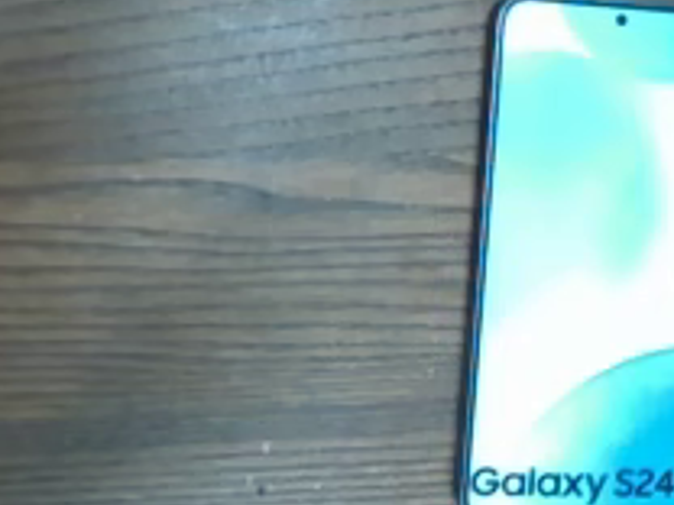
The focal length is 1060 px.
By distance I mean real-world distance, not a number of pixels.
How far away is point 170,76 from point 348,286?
0.263 feet

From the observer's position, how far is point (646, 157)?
12.48 inches

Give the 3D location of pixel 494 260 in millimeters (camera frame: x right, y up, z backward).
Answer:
(45, -2, -313)

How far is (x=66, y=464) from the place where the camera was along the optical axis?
0.989ft

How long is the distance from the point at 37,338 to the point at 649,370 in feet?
0.595

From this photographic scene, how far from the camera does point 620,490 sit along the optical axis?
330mm

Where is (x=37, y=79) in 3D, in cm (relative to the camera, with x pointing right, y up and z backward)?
(-8.3, 4.8, -28.4)

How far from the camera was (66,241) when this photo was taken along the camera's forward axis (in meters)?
0.292

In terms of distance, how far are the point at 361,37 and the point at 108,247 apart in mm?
94

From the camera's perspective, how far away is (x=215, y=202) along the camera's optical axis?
300mm

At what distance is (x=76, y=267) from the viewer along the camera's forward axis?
294 millimetres

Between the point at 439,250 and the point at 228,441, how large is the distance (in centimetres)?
8.3

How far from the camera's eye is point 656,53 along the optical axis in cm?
31.3

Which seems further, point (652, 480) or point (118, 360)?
point (652, 480)

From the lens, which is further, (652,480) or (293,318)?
(652,480)

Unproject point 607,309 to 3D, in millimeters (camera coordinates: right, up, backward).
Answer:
(80, -16, -322)

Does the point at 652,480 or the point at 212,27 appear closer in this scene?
the point at 212,27

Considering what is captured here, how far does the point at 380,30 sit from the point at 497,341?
9.7 cm

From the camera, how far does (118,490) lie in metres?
0.306

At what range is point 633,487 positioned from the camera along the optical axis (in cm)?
33.0

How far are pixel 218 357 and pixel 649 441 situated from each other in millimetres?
133
